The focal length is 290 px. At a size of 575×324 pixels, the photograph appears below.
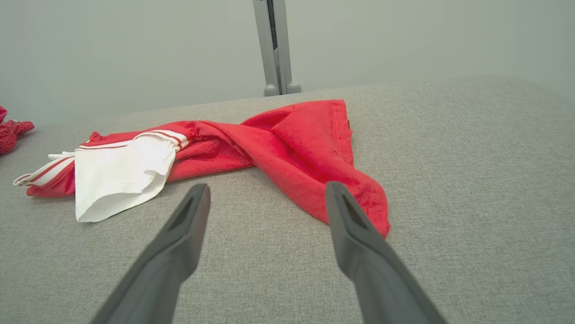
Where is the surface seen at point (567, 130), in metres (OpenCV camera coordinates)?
(0.334, -0.038, 0.372)

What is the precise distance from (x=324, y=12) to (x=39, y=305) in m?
0.81

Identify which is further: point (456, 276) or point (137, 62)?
point (137, 62)

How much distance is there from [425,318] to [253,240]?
8.64 inches

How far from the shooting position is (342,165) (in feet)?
0.95

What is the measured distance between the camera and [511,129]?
14.83 inches

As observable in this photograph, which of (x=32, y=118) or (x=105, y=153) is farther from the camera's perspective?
(x=32, y=118)

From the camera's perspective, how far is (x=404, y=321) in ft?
0.21

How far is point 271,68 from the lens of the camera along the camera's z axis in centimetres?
86.5

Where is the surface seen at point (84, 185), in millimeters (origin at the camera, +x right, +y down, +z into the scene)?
(-232, 27, 311)

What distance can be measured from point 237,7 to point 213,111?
418 millimetres

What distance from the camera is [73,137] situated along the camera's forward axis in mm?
476

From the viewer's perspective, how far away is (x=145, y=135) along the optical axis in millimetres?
356

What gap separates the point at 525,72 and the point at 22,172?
3.853 feet

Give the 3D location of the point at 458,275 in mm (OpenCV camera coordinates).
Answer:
(133, 88, 237)

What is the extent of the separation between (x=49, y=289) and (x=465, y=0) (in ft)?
3.20

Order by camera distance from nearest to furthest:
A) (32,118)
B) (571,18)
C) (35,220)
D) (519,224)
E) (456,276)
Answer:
(456,276) < (519,224) < (35,220) < (571,18) < (32,118)

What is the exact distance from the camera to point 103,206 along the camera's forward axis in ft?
0.98

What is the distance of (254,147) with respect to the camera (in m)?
0.32

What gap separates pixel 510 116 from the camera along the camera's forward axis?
400 millimetres

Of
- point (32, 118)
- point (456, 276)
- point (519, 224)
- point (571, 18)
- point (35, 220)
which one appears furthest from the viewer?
point (32, 118)

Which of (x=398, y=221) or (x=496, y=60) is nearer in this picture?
(x=398, y=221)

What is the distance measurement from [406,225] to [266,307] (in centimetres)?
14.3
